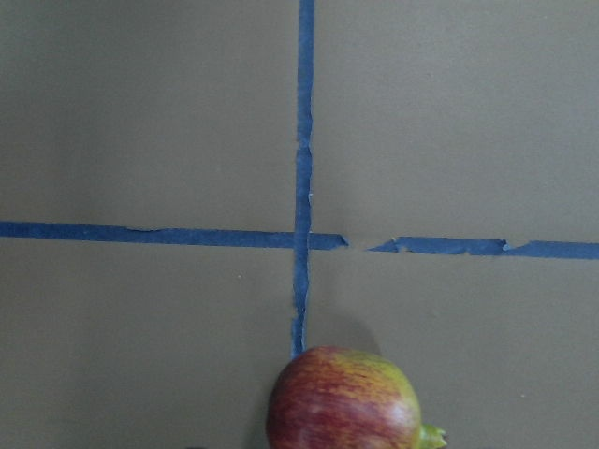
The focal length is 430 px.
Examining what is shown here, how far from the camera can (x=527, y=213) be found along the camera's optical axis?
0.874 feet

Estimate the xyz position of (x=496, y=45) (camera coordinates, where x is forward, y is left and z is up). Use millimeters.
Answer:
(275, -125, 113)

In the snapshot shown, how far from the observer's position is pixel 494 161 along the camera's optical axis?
0.884ft

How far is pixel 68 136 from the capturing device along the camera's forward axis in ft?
0.910

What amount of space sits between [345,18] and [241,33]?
68mm

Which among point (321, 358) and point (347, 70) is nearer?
point (321, 358)

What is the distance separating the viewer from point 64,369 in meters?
0.265

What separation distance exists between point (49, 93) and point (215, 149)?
0.380ft

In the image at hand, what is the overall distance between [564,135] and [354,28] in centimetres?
14.8

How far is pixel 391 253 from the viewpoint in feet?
0.874

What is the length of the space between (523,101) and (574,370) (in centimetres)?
16.8

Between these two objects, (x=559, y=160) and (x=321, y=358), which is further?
(x=559, y=160)

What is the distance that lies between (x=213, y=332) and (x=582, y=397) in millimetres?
225

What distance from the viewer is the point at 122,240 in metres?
0.271

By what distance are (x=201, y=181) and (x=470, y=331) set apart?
18.9cm

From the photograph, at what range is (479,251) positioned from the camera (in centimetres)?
26.5

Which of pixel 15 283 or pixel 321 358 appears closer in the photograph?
pixel 321 358

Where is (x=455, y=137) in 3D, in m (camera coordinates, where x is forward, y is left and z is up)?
(0.271, -0.097, 0.054)

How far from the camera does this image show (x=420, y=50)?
276 millimetres

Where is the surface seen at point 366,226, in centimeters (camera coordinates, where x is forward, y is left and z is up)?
(26.8, -4.1, -0.2)

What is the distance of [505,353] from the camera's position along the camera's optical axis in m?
0.261
